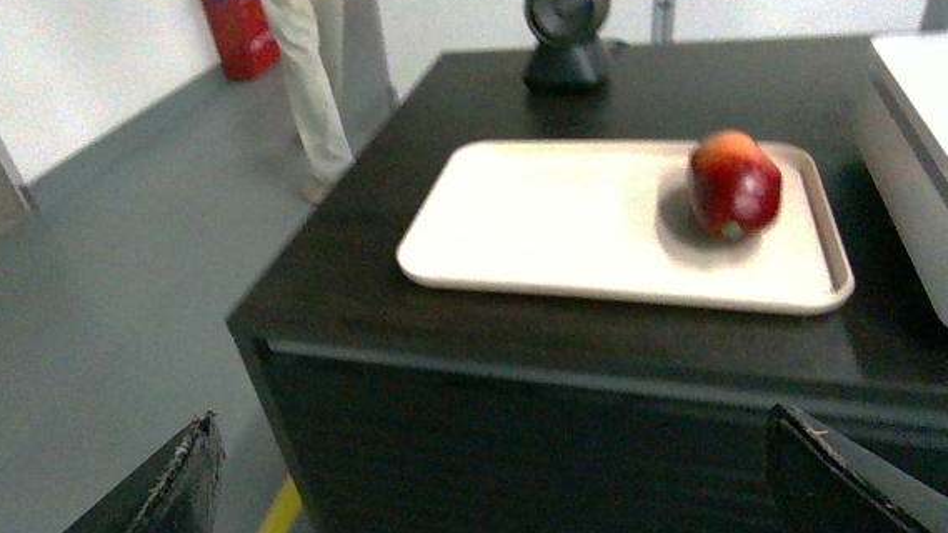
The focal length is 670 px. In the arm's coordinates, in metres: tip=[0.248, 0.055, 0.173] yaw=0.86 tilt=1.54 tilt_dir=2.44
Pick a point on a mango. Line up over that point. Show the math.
Mango: pixel (732, 180)
Where the gripper would land: below the image
Gap right in the image ~ 0.179 m
Gap up in the image ~ 0.342 m
Image right, in the arm's axes = (cos(yaw), sin(yaw)) = (cos(0.86), sin(0.86)) = (0.652, 0.758)
Image up, in the arm's axes = (-sin(yaw), cos(yaw)) = (-0.758, 0.652)
Move = gap right * image right + gap up * image up = 0.179 * (0.652, 0.758) + 0.342 * (-0.758, 0.652) = (-0.143, 0.359) m
Goal = tip + move = (0.248, 0.055) + (-0.143, 0.359) = (0.105, 0.414) m
Length of the move = sqrt((-0.143)**2 + 0.359**2) = 0.386 m
Lined up before the move (within 0.02 m)? 0.386 >= 0.02, so no
